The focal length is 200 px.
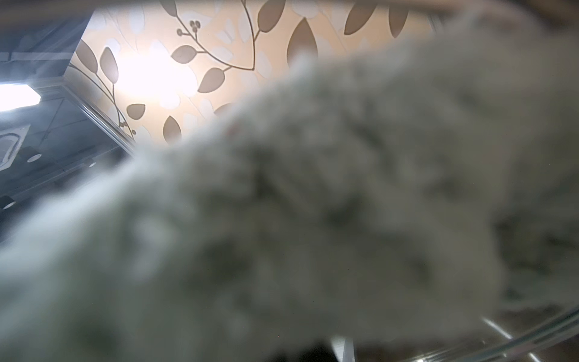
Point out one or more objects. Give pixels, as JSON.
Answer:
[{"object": "cloth", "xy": [313, 203]}]

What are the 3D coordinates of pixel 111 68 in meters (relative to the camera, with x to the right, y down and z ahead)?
(-0.661, -0.380, 0.745)

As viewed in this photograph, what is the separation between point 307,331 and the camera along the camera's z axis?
0.214 ft

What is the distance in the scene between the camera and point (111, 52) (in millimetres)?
721

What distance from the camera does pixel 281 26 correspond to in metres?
0.628

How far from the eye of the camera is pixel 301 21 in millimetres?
615

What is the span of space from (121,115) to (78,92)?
0.176 metres

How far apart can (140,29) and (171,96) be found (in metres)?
0.204

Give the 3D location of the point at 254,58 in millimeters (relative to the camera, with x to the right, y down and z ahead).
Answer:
(-121, -374, 676)

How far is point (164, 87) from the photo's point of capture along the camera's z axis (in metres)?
0.750

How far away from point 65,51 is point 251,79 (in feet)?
2.277

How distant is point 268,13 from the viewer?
2.027 ft

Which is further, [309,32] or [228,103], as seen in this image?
[228,103]

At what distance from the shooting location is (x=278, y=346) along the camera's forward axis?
6.1 centimetres

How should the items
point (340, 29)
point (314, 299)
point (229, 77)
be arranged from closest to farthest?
1. point (314, 299)
2. point (340, 29)
3. point (229, 77)

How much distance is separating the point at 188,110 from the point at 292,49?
0.441m

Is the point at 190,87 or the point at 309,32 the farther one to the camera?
the point at 190,87

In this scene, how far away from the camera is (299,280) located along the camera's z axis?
0.067 m
